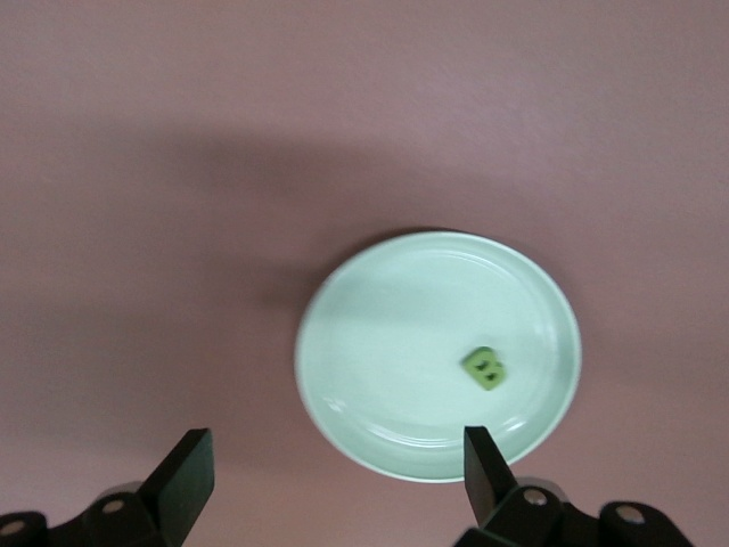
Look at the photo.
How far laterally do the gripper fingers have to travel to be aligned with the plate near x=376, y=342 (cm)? right by 1.9
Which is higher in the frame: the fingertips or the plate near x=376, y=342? The plate near x=376, y=342.
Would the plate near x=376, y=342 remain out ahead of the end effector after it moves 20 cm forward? No.
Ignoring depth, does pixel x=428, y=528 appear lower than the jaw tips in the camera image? Yes.
